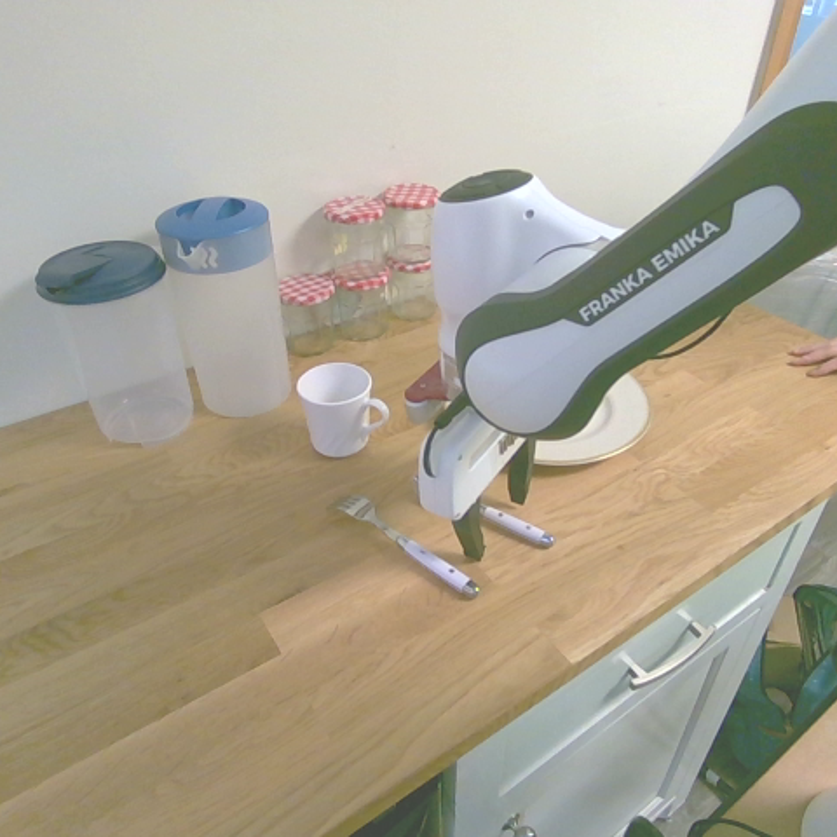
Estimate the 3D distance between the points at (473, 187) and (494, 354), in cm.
14.5
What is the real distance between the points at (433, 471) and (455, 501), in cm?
3.4
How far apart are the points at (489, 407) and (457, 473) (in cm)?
12.9
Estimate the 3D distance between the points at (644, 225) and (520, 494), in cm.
40.8
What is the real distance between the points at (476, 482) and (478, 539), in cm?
8.2
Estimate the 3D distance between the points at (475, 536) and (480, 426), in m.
0.128
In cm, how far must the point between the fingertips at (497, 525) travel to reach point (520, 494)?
4.2
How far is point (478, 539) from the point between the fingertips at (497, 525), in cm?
6.4
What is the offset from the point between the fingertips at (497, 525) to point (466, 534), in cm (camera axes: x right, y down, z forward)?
-3.5, 0.0, -5.4
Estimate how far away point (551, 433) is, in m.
0.421
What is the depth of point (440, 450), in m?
0.540
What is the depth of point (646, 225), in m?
0.341
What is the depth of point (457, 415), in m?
0.546
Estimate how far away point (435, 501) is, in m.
0.562
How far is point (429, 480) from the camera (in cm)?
55.4
